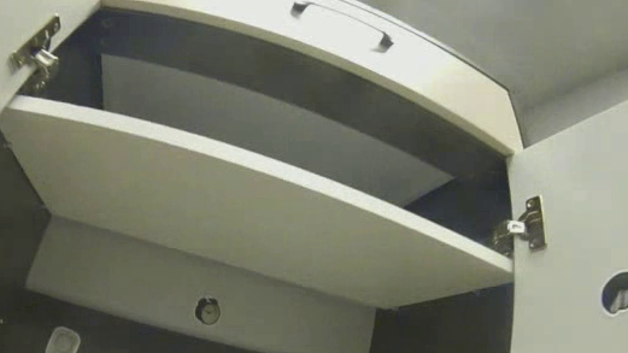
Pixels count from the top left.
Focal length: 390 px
Question: Please give distance of the point at x=52, y=229 from the white-and-grey cabinet at x=264, y=204.
Answer: That's roughly 11.2 in.

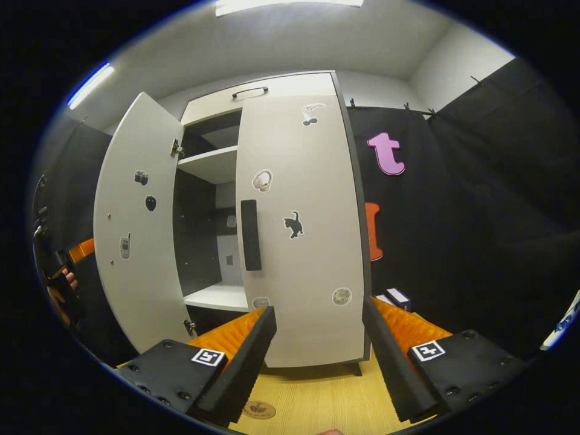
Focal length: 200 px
Question: Please give distance of the black cloth wall at x=469, y=211 from the cabinet at x=209, y=163.
Answer: That's roughly 46.7 in.

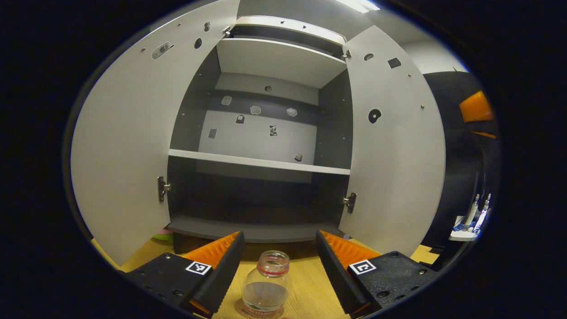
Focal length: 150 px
Question: Please give distance of the point at x=202, y=132 from the point at x=163, y=186.
Answer: That's roughly 13.4 in.

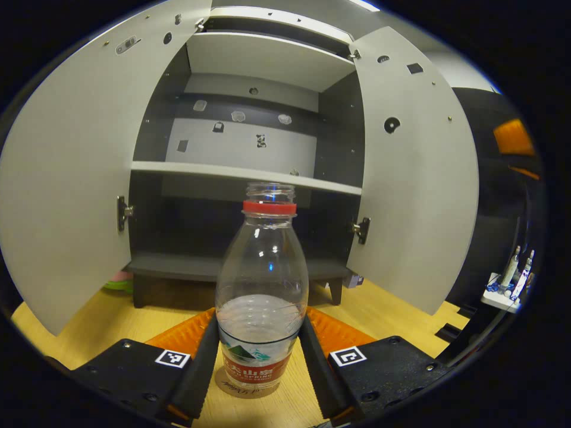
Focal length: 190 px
Question: Please give distance of the small box at x=353, y=279 from the cabinet at x=193, y=230.
Answer: That's roughly 18.8 in.

